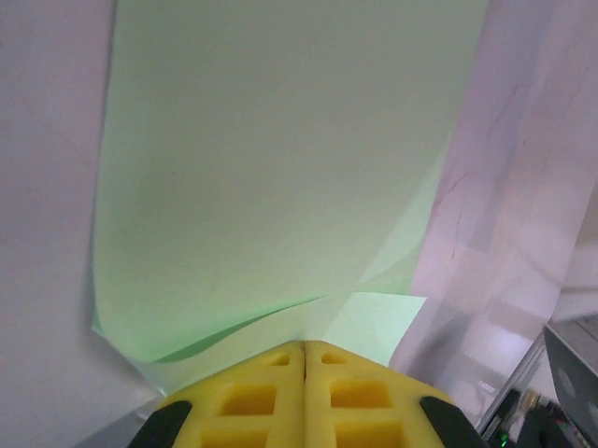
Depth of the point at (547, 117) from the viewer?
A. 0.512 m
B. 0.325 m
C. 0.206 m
C
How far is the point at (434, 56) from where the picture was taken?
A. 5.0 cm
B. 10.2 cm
B
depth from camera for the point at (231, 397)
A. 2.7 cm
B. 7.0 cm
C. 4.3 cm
B
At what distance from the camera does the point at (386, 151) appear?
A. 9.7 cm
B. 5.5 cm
A
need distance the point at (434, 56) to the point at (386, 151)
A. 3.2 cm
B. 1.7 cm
A
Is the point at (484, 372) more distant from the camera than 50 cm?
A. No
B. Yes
A
